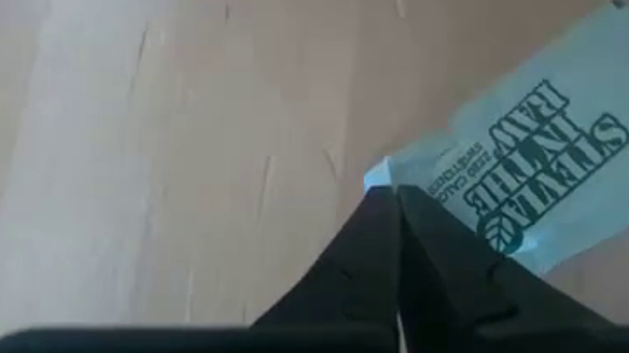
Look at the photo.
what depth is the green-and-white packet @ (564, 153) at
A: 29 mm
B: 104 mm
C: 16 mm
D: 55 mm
B
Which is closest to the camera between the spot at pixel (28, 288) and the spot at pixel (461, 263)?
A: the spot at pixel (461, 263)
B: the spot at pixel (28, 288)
A
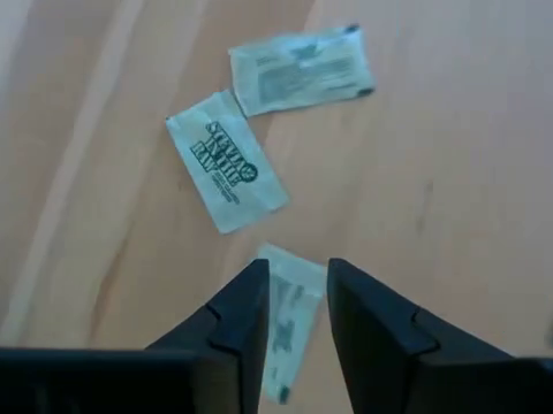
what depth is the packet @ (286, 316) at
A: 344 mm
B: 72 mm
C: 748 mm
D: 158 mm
D
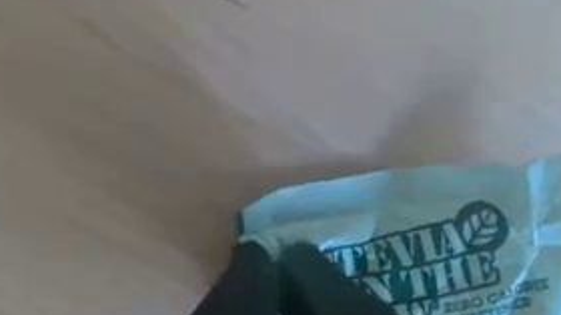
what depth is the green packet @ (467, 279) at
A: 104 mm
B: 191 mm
A
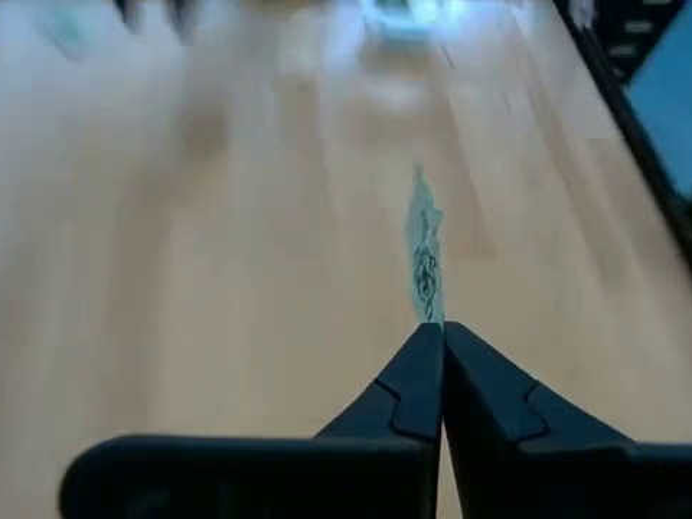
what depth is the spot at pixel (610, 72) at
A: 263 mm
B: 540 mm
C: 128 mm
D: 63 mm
B
